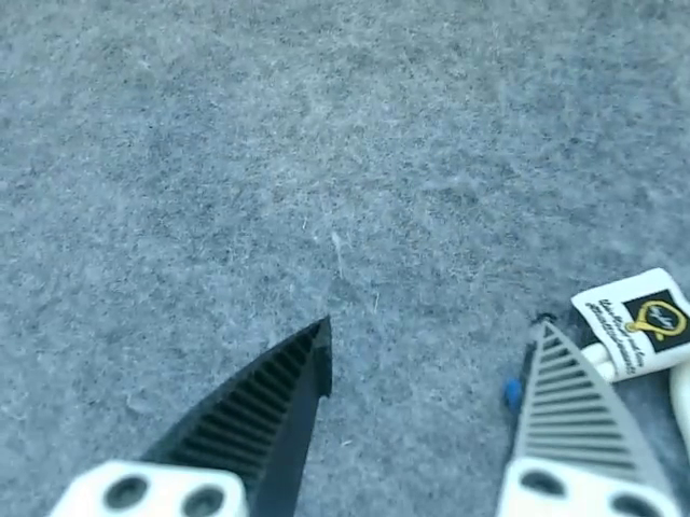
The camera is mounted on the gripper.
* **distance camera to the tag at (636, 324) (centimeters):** 14.8
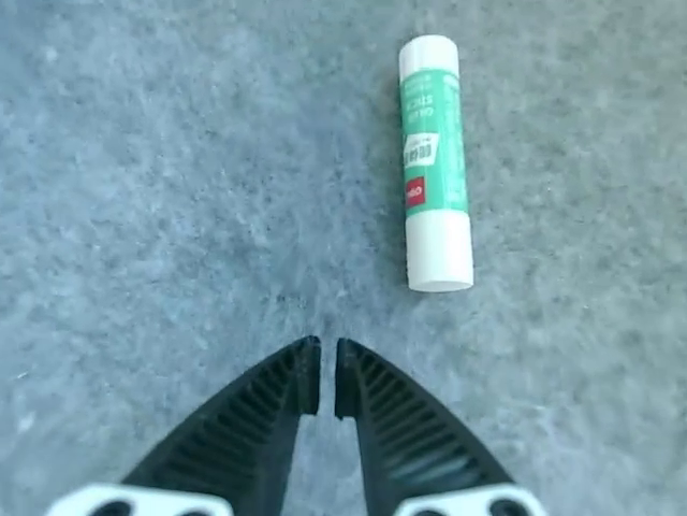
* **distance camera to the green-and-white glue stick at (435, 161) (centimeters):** 15.0
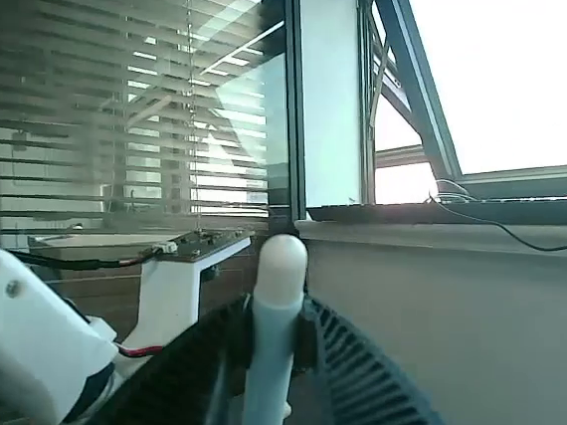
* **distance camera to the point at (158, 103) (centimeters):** 74.5
